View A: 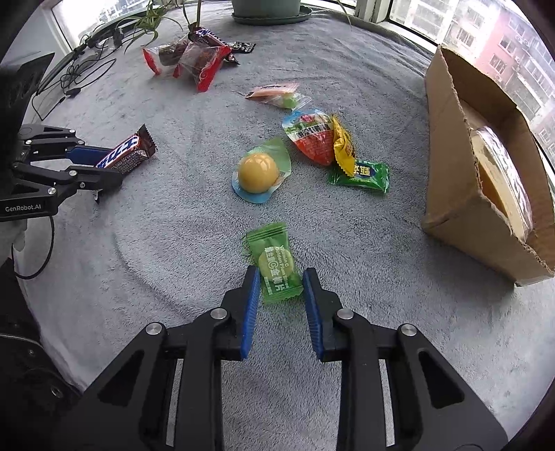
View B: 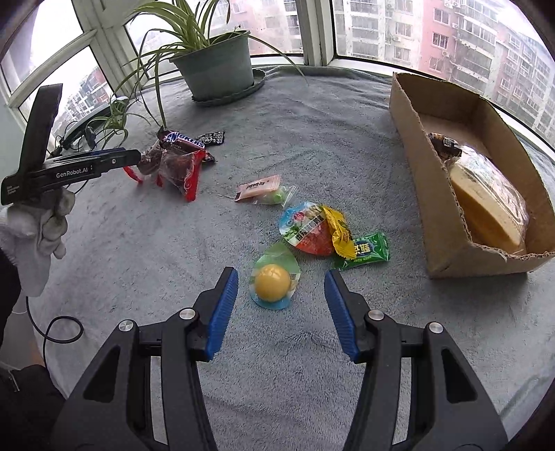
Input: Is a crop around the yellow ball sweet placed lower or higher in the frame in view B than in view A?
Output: Lower.
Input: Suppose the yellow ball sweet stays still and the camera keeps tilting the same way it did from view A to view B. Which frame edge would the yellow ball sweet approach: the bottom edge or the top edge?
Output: The bottom edge.
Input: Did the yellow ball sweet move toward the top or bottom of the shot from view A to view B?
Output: Bottom.
